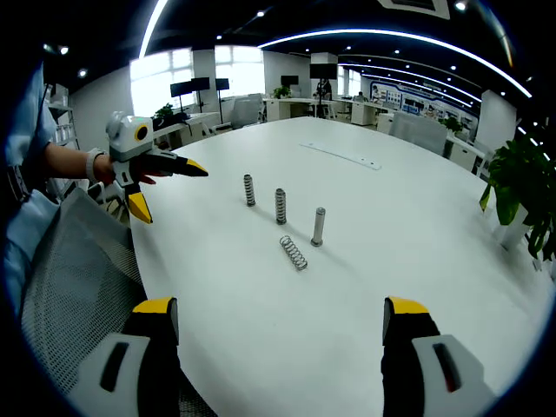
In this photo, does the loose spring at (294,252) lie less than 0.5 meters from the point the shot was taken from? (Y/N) Y
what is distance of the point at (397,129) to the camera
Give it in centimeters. 103.7 centimeters
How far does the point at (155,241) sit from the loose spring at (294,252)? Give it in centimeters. 24.2 centimeters
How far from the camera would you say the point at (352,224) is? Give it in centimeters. 28.8 centimeters
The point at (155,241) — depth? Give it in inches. 10.4 inches
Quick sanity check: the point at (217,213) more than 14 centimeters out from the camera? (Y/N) Y
